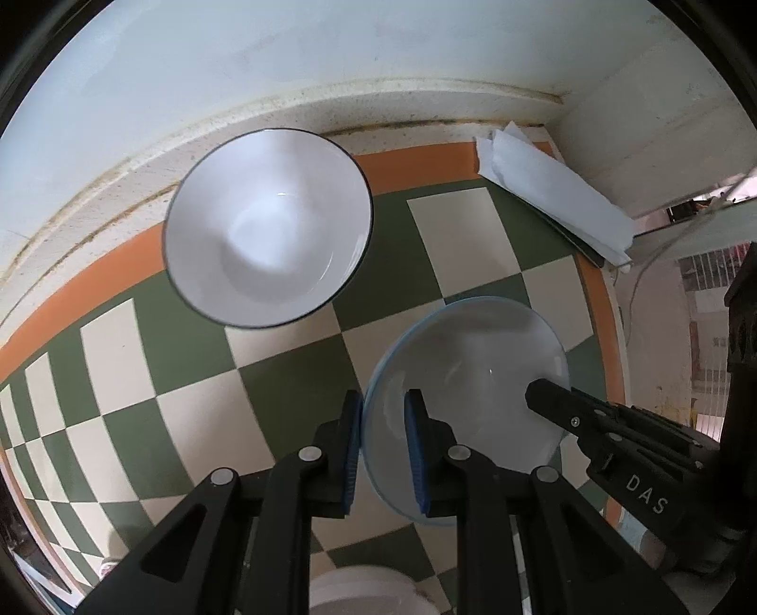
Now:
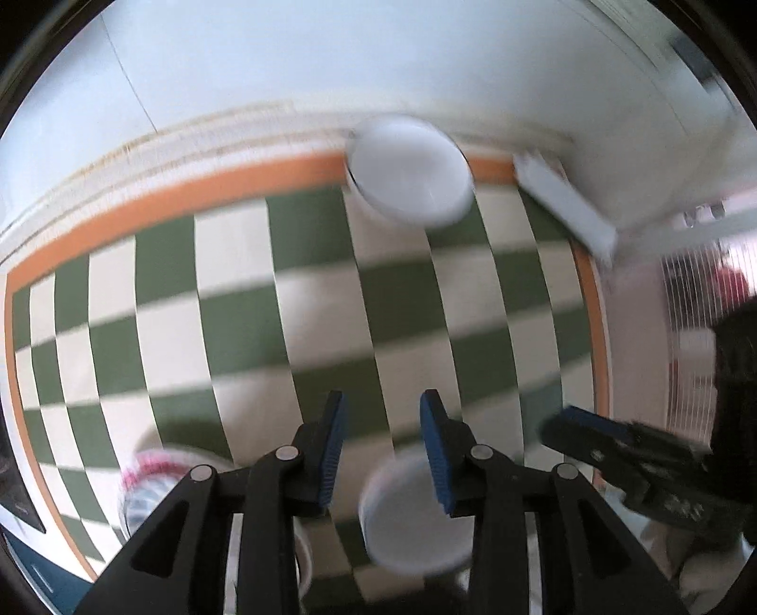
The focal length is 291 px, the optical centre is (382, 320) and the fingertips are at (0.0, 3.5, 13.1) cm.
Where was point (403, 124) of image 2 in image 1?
[244, 144]
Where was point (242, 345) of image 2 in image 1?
[150, 461]
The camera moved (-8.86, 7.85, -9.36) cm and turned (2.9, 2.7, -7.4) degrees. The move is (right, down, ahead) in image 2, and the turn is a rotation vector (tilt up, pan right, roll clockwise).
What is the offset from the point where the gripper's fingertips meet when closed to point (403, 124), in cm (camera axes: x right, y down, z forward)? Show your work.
Same point in image 1: (244, 144)
Lens distortion: too large to triangulate
Depth ≈ 23.0 cm
Right of the camera ≈ 2.0 cm
Down from the camera ≈ -18.6 cm
From the fingertips = (right, down, depth) - fingertips = (2.0, -18.6, 23.0) - (0.0, 3.5, 13.1) = (2.0, -22.1, 9.9) cm
Between the fingers? no
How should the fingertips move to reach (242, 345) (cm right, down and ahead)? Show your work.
Same point in image 1: (150, 461)
Lens distortion: too large to triangulate
Depth ≈ 23.8 cm
Right of the camera ≈ -12.5 cm
Down from the camera ≈ 2.2 cm
From the fingertips = (right, down, depth) - fingertips = (-12.5, 2.2, 23.8) - (0.0, 3.5, 13.1) = (-12.5, -1.3, 10.7) cm
Between the fingers? no
